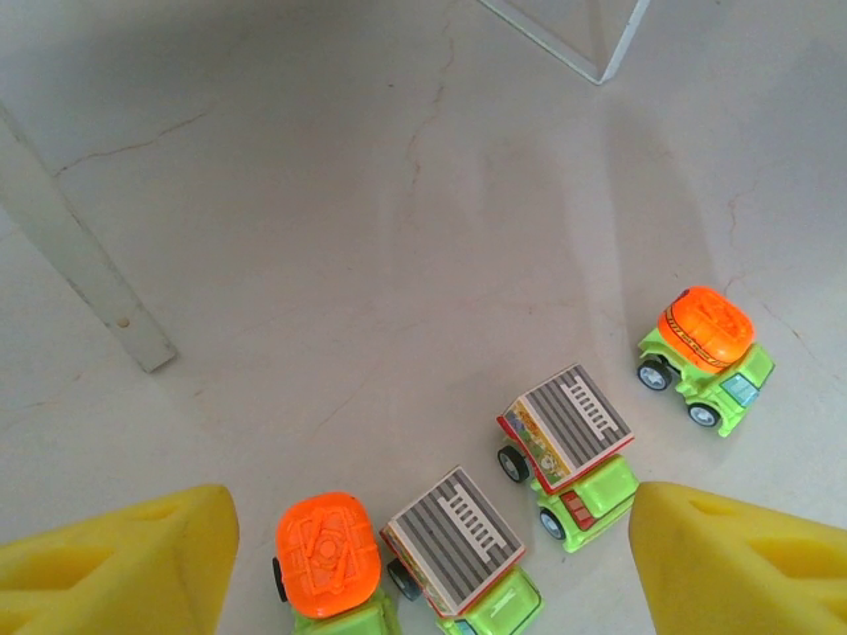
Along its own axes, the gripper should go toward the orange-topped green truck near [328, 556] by 26mm left and 40mm down.
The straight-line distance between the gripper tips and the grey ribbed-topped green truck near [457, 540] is 50mm.
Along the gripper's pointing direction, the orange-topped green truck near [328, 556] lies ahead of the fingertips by 23mm.
